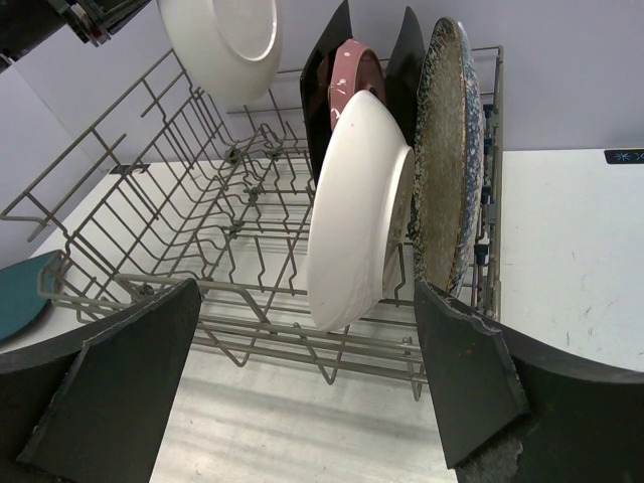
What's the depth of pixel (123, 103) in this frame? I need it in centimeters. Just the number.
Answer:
78.8
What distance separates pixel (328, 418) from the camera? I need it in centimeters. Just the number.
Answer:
41.8
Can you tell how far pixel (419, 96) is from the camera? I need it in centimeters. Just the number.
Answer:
45.0
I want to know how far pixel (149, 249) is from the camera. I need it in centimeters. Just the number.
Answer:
68.9
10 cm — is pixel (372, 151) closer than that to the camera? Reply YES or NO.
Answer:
NO
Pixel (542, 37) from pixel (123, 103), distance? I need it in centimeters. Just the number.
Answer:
74.4
